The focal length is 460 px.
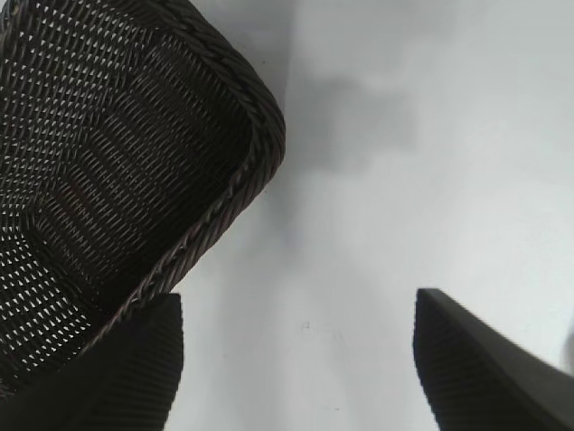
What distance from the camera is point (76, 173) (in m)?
0.37

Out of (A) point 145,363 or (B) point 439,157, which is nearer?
(A) point 145,363

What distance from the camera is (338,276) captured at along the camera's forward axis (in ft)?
1.02

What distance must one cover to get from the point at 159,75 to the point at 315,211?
155 millimetres

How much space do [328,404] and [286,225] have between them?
0.407 feet

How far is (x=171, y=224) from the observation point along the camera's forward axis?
0.35 metres

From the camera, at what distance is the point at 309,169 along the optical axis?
31.4cm

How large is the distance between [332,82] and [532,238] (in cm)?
15.5

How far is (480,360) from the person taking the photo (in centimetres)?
8.5

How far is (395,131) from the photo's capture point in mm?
293

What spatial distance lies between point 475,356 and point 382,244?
0.700ft

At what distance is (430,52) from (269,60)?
4.20 inches

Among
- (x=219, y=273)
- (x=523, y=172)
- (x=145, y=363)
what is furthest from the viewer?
(x=219, y=273)

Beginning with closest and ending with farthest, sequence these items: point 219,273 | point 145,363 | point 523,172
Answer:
point 145,363, point 523,172, point 219,273

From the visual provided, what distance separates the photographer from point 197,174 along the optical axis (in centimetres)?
33.8

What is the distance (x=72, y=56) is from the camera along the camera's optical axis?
1.041 feet

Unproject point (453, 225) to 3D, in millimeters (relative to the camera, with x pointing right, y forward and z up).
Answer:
(102, 284, -6)

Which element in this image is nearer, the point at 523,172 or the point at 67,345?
the point at 523,172

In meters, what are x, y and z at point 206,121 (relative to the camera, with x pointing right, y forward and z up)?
(-0.058, 0.333, 0.068)

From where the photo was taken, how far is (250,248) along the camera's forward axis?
13.04 inches

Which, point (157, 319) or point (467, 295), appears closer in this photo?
point (157, 319)

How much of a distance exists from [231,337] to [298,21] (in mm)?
227

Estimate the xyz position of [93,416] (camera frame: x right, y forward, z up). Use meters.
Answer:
(-0.029, 0.072, -0.031)
